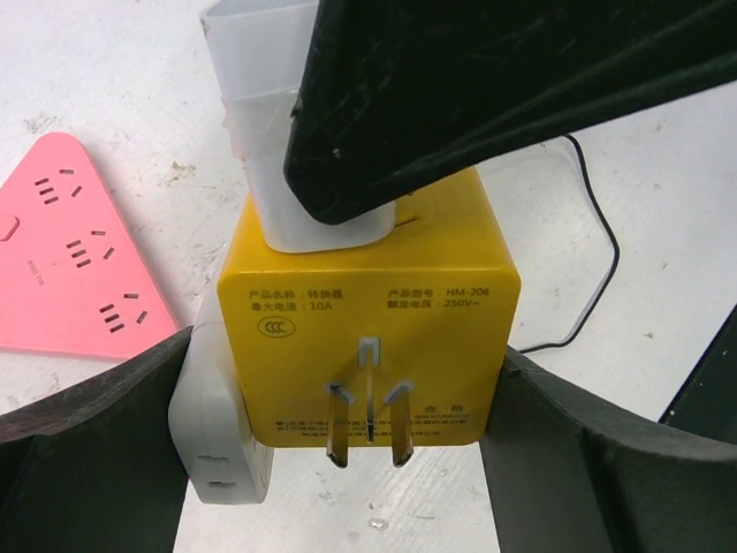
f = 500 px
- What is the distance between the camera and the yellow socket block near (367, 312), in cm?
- About 9.8 cm
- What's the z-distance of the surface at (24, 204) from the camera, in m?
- About 0.275 m
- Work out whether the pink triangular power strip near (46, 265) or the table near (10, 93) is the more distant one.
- The table
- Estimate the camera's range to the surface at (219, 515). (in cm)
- About 29.6 cm
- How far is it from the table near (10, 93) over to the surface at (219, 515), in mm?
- About 302 mm
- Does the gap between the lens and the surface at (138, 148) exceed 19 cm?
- Yep
